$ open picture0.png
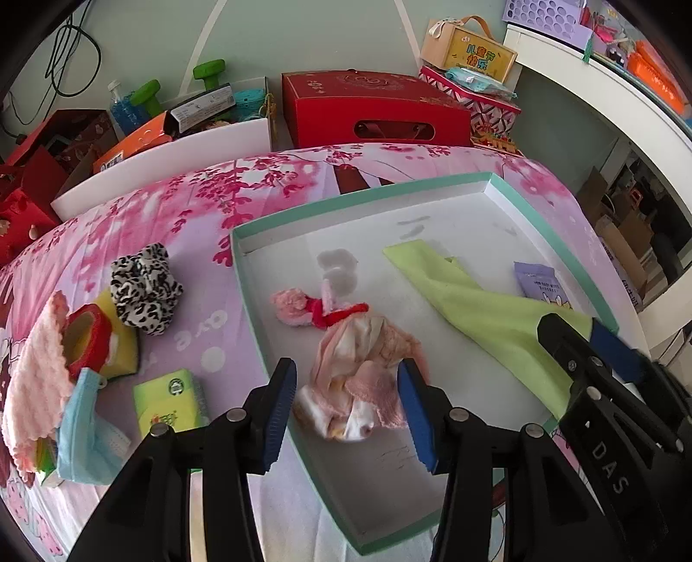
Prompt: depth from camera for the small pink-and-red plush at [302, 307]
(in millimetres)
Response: 165

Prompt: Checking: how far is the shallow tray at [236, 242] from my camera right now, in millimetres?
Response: 188

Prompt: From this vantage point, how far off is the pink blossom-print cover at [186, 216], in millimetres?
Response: 229

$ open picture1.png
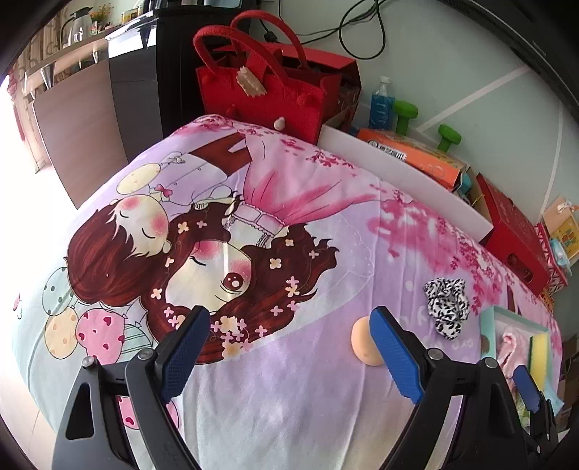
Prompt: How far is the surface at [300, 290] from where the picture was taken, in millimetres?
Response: 211

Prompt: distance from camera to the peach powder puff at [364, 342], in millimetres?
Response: 176

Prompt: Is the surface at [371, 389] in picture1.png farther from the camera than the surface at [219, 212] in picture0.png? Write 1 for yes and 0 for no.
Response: 0

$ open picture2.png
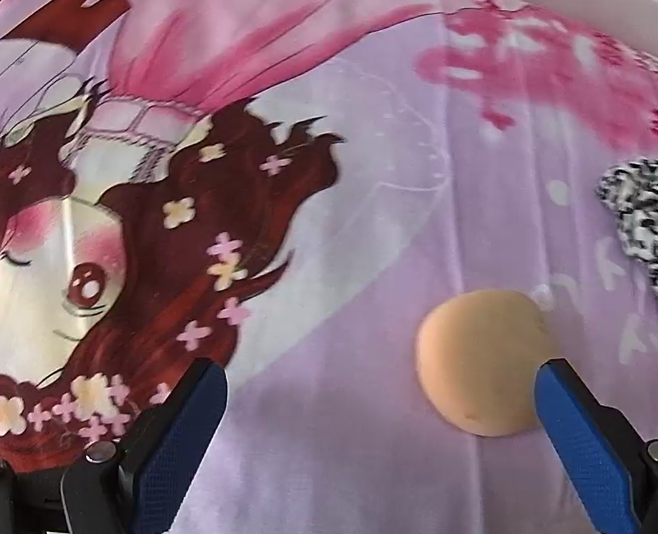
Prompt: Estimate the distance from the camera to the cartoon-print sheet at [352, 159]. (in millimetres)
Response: 173

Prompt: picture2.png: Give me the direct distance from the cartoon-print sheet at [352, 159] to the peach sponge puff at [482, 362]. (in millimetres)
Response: 97

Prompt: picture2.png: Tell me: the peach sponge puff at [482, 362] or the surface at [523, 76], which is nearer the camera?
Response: peach sponge puff at [482, 362]

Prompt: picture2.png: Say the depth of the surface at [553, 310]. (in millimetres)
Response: 147

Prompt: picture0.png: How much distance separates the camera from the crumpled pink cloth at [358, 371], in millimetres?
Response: 121

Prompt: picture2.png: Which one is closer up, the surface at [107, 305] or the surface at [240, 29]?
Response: surface at [107, 305]

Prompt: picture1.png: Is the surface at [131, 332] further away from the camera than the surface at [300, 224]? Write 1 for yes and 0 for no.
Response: 0

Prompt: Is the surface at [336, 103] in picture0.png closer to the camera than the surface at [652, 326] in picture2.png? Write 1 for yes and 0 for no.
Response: 0

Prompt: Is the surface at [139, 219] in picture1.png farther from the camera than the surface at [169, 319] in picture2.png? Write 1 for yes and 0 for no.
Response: 1

